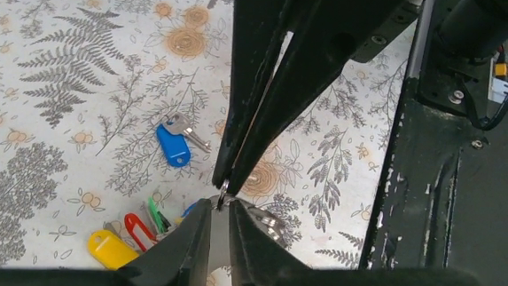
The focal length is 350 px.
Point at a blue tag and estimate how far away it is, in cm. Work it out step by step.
Position in the image: (174, 146)
Edge pixels: (168, 131), (182, 165)
Size in the image = sqrt((182 - 168)^2 + (165 - 131)^2) = 37 px
Actual size: about 3.5 cm
Distance = focal length * actual size / size in the image = 350 * 3.5 / 37 = 33.1 cm
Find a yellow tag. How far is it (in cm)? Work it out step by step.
Position in the image: (106, 248)
Edge pixels: (100, 262), (119, 239)
Size in the image = sqrt((119 - 100)^2 + (262 - 239)^2) = 30 px
Actual size: about 2.2 cm
Distance = focal length * actual size / size in the image = 350 * 2.2 / 30 = 25.7 cm
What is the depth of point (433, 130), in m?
0.344
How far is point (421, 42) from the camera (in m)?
0.398
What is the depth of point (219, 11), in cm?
39.9
